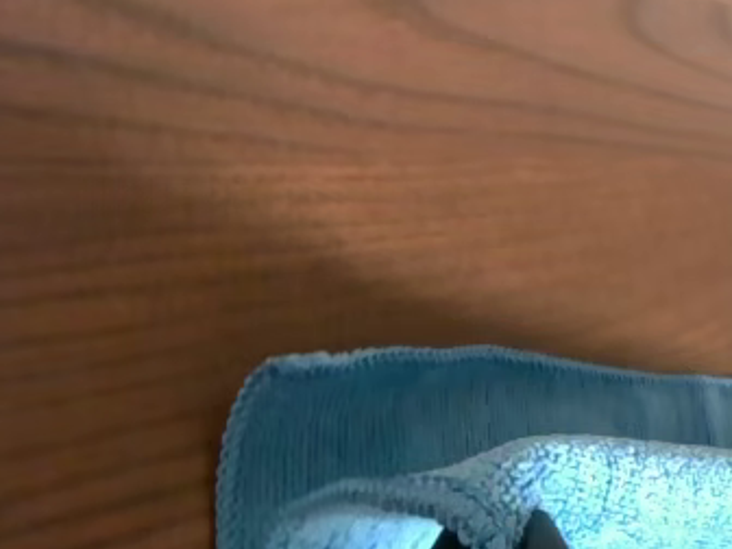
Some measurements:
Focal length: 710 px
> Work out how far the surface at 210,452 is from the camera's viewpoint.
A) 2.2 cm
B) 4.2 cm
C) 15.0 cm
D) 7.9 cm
C) 15.0 cm
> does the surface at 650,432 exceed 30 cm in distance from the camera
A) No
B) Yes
A) No
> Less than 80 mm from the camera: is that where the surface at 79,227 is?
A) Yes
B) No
B) No
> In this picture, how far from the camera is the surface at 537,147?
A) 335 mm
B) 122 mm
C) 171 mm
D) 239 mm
D) 239 mm
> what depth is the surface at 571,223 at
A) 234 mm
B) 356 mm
A) 234 mm
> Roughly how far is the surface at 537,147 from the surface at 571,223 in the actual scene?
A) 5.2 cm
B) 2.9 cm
B) 2.9 cm
